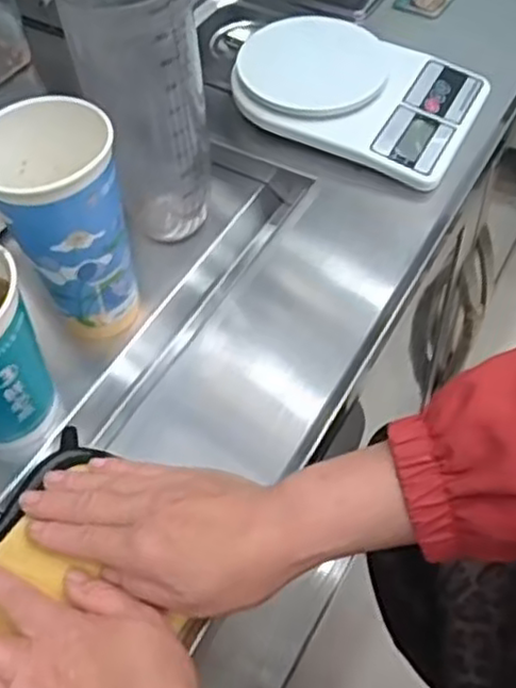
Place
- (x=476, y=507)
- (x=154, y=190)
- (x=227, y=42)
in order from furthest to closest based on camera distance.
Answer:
1. (x=227, y=42)
2. (x=154, y=190)
3. (x=476, y=507)

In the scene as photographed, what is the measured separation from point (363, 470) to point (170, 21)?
293 millimetres

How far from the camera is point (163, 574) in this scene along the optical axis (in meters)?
0.394

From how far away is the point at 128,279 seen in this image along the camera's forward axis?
0.536 metres

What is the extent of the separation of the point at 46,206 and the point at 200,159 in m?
0.197

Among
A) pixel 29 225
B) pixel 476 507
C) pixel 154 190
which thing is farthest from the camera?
pixel 154 190

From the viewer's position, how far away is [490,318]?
1.353 metres

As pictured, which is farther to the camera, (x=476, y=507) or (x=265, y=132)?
(x=265, y=132)

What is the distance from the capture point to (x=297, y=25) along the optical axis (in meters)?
0.656

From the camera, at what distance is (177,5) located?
0.440m

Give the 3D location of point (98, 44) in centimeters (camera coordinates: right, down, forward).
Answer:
(-10.2, -19.1, 45.2)

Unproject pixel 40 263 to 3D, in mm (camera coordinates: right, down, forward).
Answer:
(-142, -54, 480)

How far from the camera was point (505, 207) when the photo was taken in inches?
59.65

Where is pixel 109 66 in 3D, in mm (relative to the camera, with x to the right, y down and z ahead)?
(-98, -184, 470)

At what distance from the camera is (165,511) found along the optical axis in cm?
40.6

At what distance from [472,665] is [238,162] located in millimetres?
430

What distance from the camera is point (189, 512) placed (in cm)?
40.7

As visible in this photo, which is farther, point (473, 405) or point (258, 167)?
point (258, 167)

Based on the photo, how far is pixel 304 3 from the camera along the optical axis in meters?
0.734

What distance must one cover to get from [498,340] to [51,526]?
1.076 m

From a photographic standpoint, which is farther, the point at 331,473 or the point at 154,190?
the point at 154,190

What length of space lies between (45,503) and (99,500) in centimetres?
3.8

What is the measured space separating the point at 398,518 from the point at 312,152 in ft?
1.113
